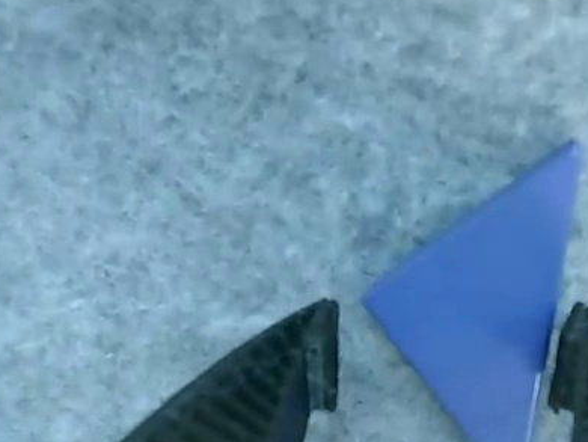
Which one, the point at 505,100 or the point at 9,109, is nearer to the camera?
the point at 505,100

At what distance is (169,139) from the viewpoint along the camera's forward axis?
13.6 cm

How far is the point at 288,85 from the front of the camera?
5.00 inches

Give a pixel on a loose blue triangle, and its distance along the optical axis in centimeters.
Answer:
(487,302), 11.3 centimeters

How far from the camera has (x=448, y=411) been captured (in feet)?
0.398

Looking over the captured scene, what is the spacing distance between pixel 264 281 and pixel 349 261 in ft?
0.058

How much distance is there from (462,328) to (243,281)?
45 mm

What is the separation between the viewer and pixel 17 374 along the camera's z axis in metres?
0.156

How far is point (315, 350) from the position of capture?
110 millimetres

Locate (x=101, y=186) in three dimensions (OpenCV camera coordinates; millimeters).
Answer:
(-38, -7, 142)

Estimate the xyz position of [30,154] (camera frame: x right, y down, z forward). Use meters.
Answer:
(-0.052, -0.014, 0.145)

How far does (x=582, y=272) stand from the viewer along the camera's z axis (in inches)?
4.70

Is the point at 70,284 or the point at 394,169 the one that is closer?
the point at 394,169

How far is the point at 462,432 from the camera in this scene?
0.433 feet

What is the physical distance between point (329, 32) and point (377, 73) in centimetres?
1.1

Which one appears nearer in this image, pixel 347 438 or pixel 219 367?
pixel 219 367

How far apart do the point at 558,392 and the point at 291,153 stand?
6.3cm

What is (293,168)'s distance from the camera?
130 mm
